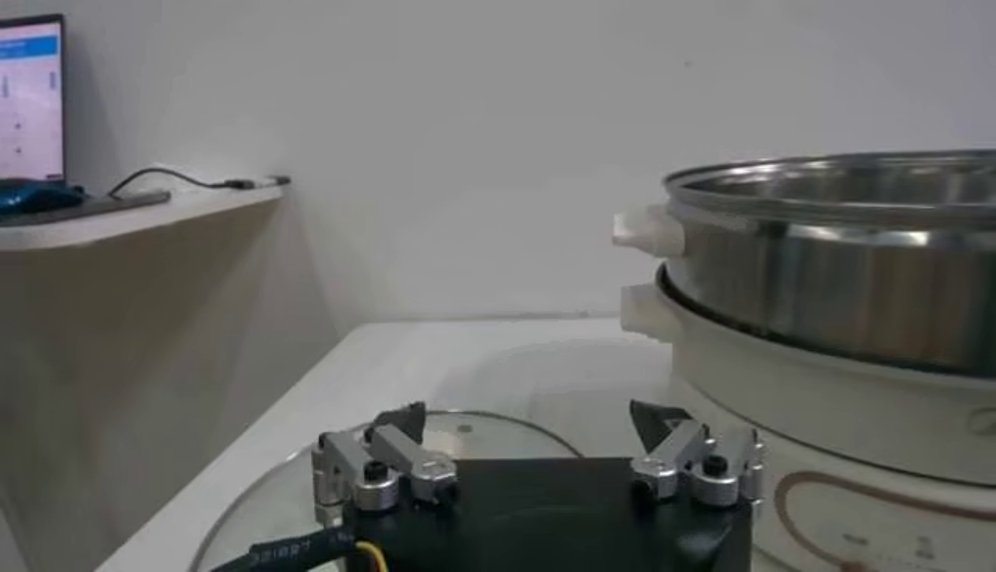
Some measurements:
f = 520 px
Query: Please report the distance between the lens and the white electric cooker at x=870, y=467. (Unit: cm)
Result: 25.2 cm
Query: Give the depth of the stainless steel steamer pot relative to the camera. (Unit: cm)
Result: 22.3 cm
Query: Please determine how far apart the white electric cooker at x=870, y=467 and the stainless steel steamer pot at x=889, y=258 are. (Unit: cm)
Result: 10.6 cm
